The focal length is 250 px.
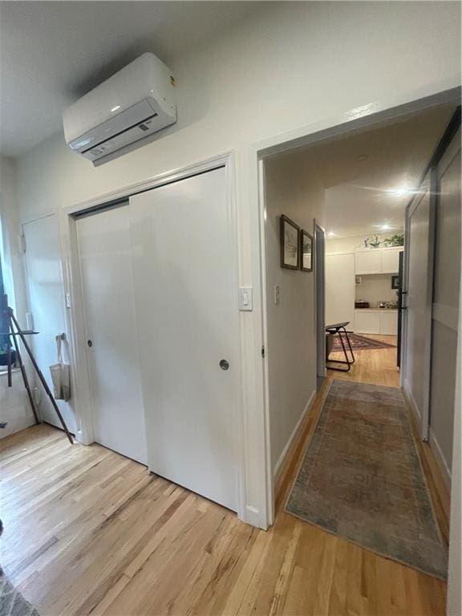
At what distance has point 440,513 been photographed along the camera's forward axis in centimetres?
142

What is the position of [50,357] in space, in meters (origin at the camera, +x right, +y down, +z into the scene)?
(-1.72, 0.47, 2.33)

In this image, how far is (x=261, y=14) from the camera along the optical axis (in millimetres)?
1120

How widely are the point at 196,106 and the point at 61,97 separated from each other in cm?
101

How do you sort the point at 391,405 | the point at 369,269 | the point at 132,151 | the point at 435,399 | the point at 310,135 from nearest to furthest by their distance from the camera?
the point at 310,135
the point at 132,151
the point at 435,399
the point at 391,405
the point at 369,269

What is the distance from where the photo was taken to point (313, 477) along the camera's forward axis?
1716 mm

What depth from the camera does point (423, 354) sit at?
7.09 ft

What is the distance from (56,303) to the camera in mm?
2191

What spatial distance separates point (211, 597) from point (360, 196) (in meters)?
4.12

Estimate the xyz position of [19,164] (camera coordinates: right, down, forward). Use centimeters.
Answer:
(-197, -134, 228)

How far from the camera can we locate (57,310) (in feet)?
7.21

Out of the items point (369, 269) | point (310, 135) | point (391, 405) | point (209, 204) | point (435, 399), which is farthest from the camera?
point (369, 269)

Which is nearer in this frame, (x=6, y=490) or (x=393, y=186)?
(x=6, y=490)

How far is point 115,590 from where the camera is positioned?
110 cm

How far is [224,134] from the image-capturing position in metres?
1.25

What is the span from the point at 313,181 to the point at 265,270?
5.90 ft

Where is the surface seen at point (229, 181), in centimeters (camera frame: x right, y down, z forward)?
(-1, -64, 124)

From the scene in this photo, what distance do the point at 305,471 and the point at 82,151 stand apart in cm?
269

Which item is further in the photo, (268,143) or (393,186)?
(393,186)

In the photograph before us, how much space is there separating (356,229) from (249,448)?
5585mm

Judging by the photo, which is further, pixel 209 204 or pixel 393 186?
pixel 393 186

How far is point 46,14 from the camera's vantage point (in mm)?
1104

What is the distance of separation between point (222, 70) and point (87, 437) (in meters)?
2.78
